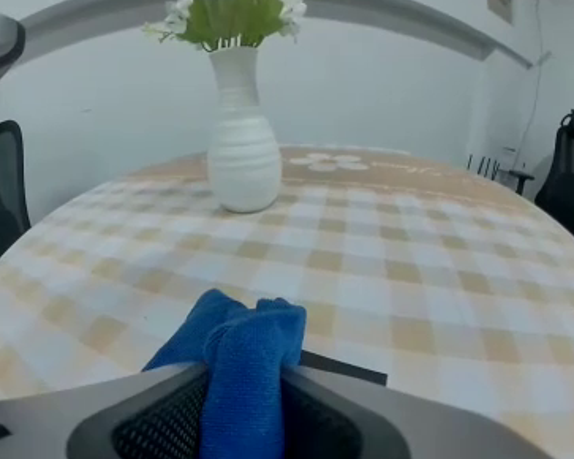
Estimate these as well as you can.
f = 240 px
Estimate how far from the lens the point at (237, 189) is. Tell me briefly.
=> Roughly 11.4 inches.
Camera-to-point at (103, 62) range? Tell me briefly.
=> Close to 30.1 inches.
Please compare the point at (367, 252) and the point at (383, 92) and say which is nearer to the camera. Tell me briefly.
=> That's the point at (367, 252).
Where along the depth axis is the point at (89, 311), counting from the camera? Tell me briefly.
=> That's 6.0 inches.
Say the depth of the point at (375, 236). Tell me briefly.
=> 10.3 inches.
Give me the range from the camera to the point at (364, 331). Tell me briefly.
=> 6.1 inches, roughly.
